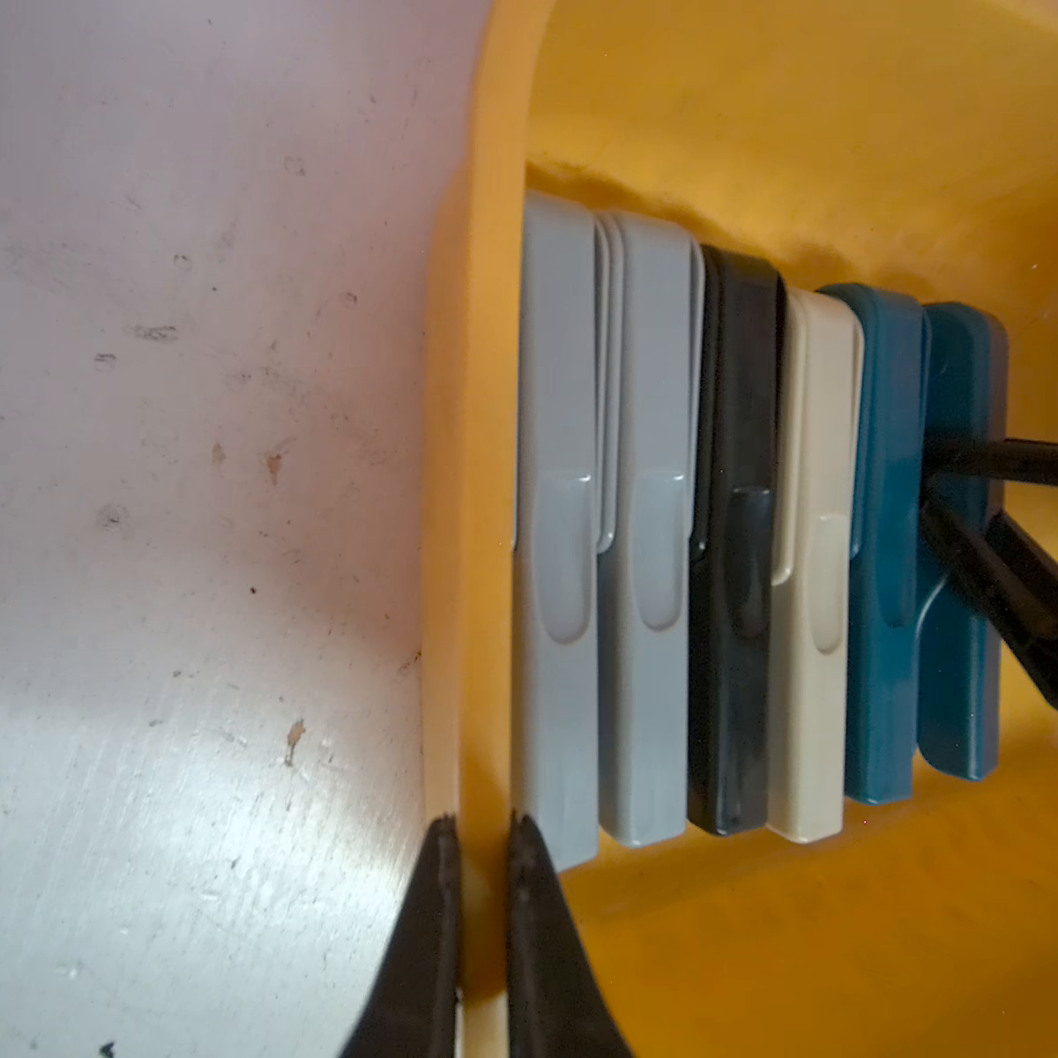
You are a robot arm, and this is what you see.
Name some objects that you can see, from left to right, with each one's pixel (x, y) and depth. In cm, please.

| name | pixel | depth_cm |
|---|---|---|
| gray plastic case | [559, 522] | 13.1 |
| gray plastic case | [655, 272] | 13.5 |
| black plastic case | [732, 539] | 15.1 |
| beige plastic case | [823, 357] | 15.7 |

